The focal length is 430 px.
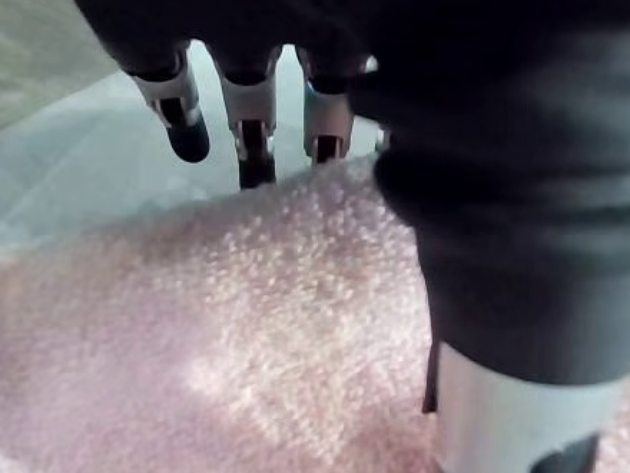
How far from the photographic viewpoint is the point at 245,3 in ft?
0.228

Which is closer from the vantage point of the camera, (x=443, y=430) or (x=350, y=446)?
(x=443, y=430)

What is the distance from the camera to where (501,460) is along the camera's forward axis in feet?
0.251

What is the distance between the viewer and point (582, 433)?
0.071 metres

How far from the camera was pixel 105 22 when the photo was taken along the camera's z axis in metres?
0.081

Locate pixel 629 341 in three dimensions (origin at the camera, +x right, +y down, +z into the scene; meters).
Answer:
(0.045, 0.015, 0.063)

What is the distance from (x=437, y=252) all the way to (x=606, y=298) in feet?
0.073

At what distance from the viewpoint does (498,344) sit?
0.220 ft

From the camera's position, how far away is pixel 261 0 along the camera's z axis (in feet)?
0.224

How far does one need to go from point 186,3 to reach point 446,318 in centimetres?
6.9

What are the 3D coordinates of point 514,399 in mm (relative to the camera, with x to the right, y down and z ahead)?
(32, 26, 70)

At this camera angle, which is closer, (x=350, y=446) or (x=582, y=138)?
(x=582, y=138)

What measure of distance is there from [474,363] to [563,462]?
2.2cm

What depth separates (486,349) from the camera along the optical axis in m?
0.069

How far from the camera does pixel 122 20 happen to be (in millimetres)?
79

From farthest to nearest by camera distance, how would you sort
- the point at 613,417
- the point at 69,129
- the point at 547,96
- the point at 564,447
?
the point at 69,129 → the point at 613,417 → the point at 564,447 → the point at 547,96

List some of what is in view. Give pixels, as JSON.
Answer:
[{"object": "fluffy pink towel", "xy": [196, 400]}]

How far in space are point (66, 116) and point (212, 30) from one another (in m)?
0.107
